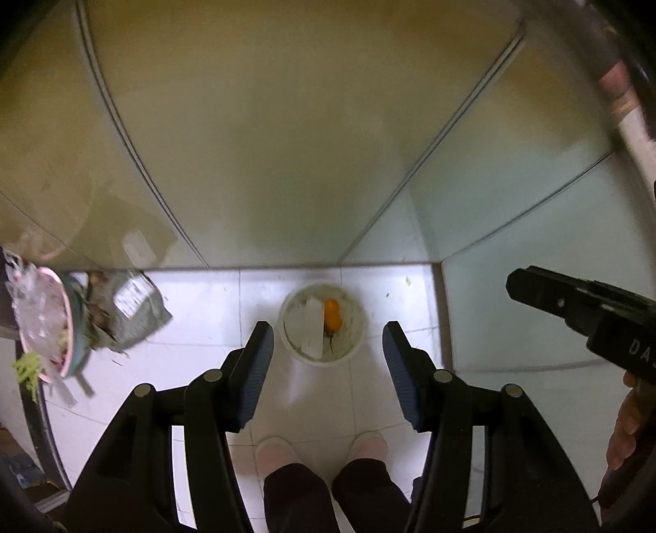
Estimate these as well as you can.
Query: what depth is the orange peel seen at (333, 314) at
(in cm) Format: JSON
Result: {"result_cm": 55.7}
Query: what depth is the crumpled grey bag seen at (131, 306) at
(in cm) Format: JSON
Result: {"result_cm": 49.3}
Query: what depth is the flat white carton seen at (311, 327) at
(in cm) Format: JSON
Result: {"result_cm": 54.9}
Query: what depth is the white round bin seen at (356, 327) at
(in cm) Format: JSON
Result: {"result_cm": 53.2}
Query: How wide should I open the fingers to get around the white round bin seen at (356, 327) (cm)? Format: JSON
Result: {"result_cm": 18.6}
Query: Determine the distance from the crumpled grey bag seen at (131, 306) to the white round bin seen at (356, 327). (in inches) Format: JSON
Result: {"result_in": 22.3}
